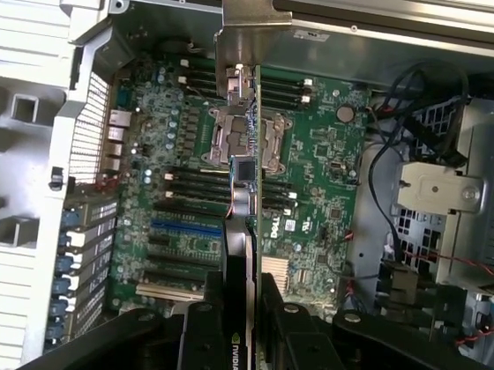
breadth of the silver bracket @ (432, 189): 0.05 m
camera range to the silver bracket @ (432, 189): 0.34 m
